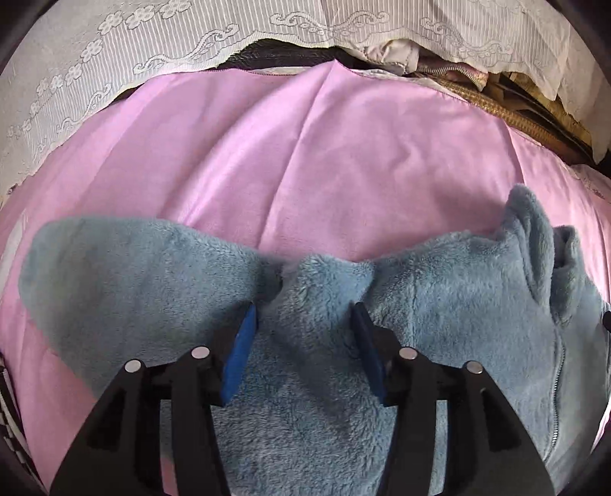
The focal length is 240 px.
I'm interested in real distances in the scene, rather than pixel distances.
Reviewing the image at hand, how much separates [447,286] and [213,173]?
0.569 feet

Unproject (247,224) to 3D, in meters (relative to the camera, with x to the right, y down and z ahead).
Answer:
(-0.036, -0.017, 0.151)

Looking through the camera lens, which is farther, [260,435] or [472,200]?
[472,200]

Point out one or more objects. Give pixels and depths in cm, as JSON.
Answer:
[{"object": "fluffy blue jacket", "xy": [438, 304], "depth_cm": 11.1}]

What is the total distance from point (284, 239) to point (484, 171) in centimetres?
20.6

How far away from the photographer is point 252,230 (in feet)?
0.487

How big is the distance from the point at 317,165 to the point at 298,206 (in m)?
0.044

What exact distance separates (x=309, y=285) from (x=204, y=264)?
5.7 centimetres

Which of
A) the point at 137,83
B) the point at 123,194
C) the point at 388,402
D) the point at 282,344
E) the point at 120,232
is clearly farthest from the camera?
the point at 137,83

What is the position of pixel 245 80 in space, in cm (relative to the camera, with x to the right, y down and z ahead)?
(-7.0, -20.8, 22.7)

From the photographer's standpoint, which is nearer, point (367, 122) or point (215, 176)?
point (215, 176)

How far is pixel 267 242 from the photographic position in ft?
0.475

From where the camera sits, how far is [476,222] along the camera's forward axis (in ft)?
0.509

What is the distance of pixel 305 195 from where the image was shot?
16.3 centimetres

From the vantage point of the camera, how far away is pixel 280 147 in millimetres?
183

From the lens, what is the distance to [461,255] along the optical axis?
4.58 inches

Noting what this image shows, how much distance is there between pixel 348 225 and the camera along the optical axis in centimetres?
15.4

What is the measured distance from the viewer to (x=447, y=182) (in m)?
0.171
